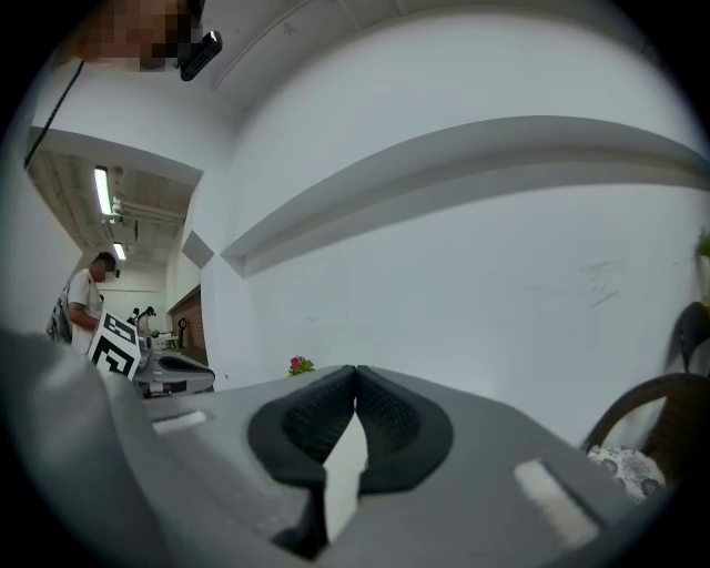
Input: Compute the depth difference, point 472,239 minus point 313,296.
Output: -26.3 centimeters.
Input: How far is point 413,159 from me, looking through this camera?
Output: 43.5 centimeters.
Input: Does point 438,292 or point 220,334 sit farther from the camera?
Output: Point 220,334.
